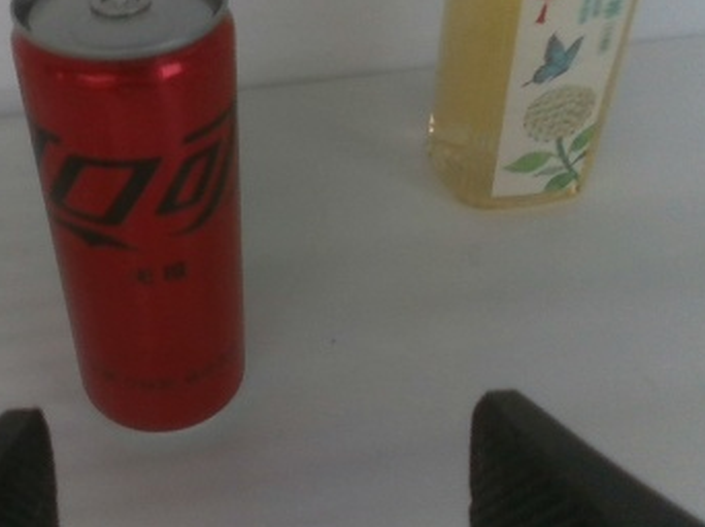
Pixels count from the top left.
Operator: Please estimate the fingertips' distance from the yellow bottle at (547,36).
Robot: approximately 254 millimeters
Operator: What left-right shift would put the TCP in line with the can at (135,215)?
Robot: left 30 millimeters
